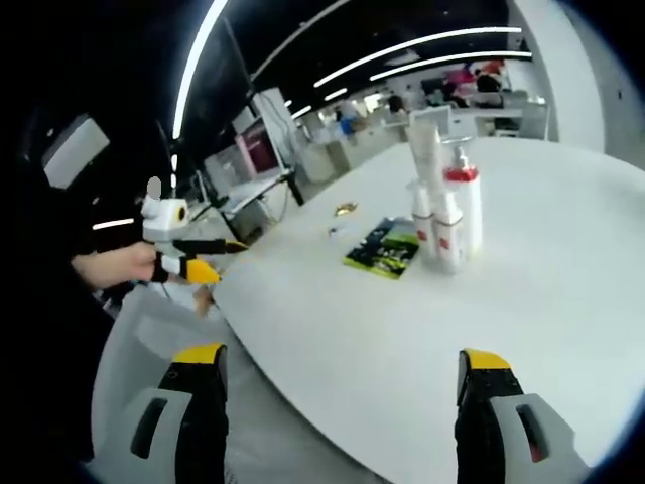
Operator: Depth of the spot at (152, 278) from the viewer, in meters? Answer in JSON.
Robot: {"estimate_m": 0.256}
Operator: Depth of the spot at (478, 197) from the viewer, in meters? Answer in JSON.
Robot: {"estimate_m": 0.218}
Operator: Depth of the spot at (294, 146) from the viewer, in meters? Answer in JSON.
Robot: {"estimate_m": 3.632}
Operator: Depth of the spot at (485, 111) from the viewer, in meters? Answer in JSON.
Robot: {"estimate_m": 1.623}
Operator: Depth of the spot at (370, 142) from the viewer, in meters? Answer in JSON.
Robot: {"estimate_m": 2.600}
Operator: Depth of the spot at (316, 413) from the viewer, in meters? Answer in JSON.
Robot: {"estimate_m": 0.177}
